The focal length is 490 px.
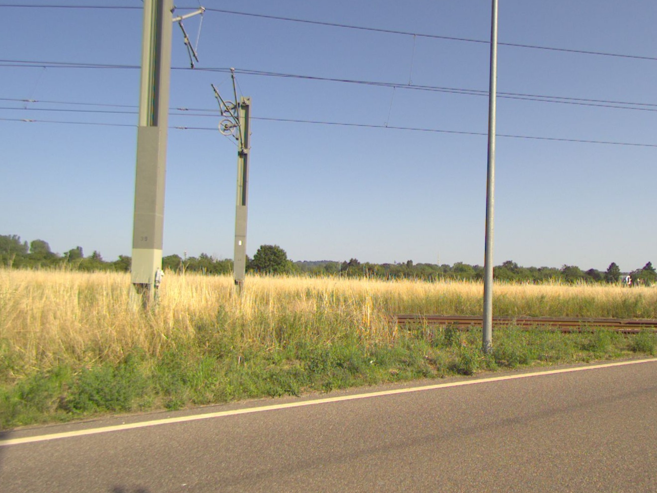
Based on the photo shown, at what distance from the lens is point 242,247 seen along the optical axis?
1749cm

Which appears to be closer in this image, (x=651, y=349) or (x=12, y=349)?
(x=12, y=349)

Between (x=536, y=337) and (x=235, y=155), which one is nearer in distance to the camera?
(x=536, y=337)

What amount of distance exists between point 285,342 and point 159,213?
125 inches

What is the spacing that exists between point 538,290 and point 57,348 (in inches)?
600

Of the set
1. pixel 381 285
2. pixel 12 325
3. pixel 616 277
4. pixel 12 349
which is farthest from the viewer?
pixel 616 277

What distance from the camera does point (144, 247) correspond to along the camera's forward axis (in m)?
8.27

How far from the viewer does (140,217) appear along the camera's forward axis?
829 cm

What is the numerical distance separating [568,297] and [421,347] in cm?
1197

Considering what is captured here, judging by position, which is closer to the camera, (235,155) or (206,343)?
(206,343)

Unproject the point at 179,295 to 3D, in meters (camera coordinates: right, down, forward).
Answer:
(-2.23, 0.72, 7.59)

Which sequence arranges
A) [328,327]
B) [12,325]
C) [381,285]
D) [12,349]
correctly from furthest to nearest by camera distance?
1. [381,285]
2. [328,327]
3. [12,325]
4. [12,349]

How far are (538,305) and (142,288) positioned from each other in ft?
44.7

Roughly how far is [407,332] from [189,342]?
387cm

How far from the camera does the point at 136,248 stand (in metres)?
8.27

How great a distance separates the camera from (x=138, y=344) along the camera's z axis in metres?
6.61

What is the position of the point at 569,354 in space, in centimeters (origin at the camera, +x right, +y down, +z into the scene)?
(394, 169, 764)

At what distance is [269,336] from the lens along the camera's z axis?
7.46 m

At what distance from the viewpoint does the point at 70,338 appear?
254 inches

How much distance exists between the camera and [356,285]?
16.9 meters

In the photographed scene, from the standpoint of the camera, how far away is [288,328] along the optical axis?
7.49 m

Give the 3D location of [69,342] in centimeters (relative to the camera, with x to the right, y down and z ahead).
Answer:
(-321, 115, 637)

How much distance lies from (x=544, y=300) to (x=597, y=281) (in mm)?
4547
